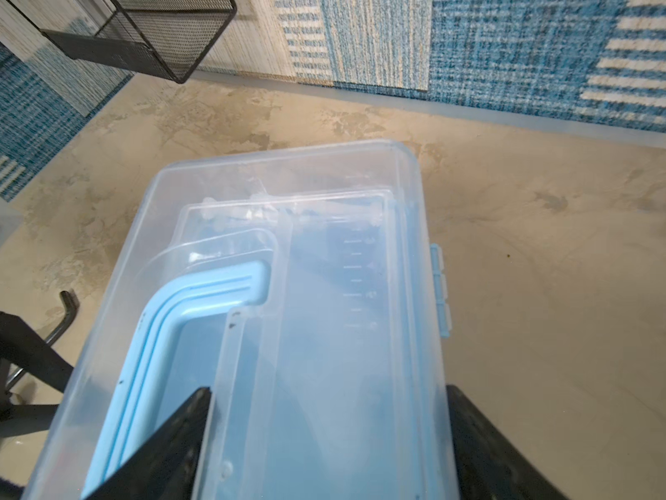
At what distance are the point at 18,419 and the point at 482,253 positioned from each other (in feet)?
1.045

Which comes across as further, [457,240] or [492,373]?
[457,240]

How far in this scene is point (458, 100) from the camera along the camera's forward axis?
32.1 cm

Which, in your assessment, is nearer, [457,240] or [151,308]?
[151,308]

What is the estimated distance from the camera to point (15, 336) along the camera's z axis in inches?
6.27

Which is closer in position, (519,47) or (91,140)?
(519,47)

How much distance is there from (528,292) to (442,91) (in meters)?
0.230

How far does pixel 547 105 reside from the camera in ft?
0.919

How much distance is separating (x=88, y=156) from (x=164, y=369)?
1.768ft

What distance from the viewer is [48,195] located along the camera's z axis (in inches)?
17.51

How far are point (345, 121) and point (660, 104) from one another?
275 millimetres

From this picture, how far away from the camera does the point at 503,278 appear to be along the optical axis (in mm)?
212

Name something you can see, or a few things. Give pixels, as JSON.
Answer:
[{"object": "clear lid", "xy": [332, 268]}]

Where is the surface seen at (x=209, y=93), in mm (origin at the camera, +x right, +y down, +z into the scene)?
(-199, -236, 446)

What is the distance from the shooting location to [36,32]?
1.578ft

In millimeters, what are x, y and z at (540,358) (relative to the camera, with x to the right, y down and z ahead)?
(133, 65, 186)

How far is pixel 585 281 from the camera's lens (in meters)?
0.198

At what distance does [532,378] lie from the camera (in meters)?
0.183
